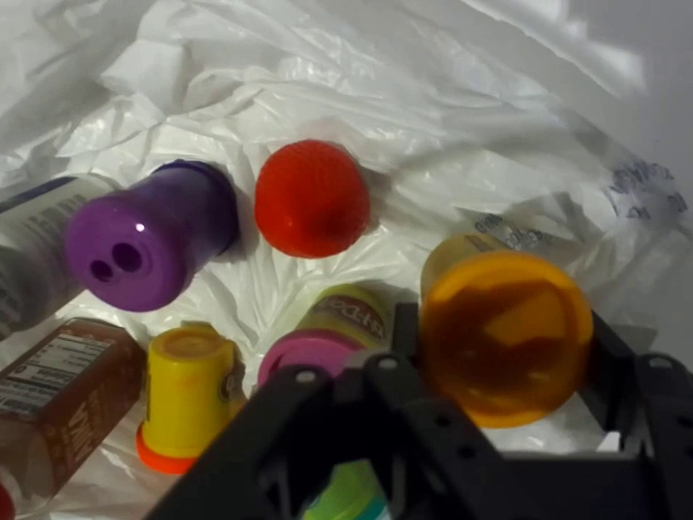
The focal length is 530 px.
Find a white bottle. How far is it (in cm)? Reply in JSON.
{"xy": [5, 261], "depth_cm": 18.2}
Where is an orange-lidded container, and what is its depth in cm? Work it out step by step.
Location: (506, 339)
Edge pixels: (506, 250), (506, 427)
Apparent size = 427 - 250 = 177 px
Physical size ≈ 4.8 cm
Distance from the camera = focal length * physical size / apparent size = 530 * 4.8 / 177 = 14.4 cm
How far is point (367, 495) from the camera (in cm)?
25.8
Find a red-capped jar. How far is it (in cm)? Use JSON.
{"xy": [48, 412], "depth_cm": 22.1}
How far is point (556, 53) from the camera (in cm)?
19.0
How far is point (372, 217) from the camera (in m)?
0.217
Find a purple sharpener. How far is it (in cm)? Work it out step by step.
Location: (149, 238)
Edge pixels: (75, 278), (235, 201)
Apparent size = sqrt((235 - 75)^2 + (278 - 201)^2) = 178 px
Physical size ≈ 6.6 cm
Distance from the camera = focal length * physical size / apparent size = 530 * 6.6 / 178 = 19.7 cm
